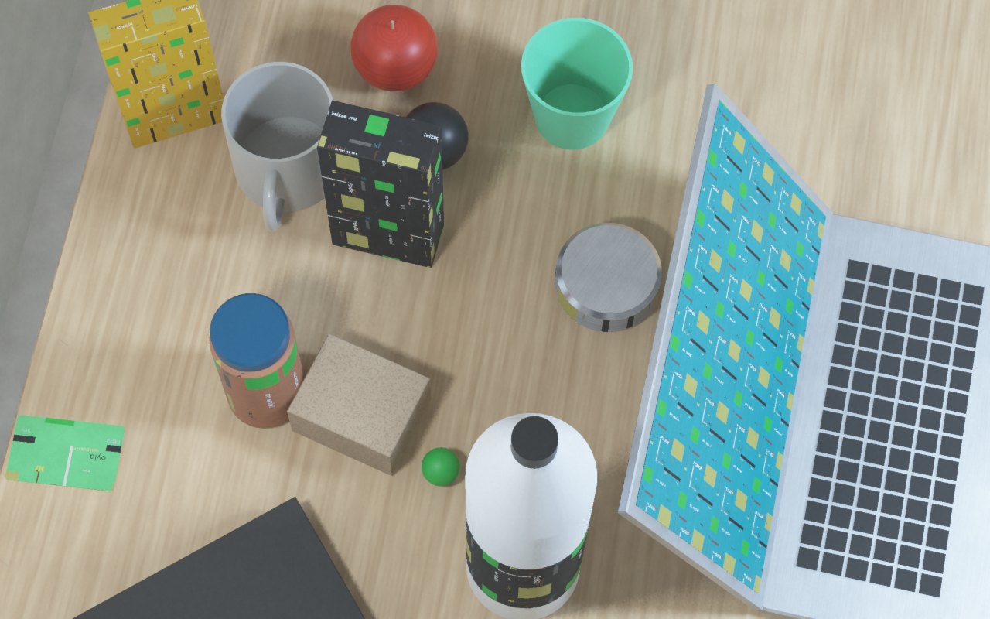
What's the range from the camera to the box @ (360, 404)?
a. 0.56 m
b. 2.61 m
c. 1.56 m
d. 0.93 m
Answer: c
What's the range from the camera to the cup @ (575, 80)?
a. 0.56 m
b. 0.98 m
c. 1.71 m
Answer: c
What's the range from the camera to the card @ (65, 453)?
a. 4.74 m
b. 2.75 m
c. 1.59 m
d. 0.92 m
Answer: c
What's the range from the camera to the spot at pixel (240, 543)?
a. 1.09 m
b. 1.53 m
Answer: b
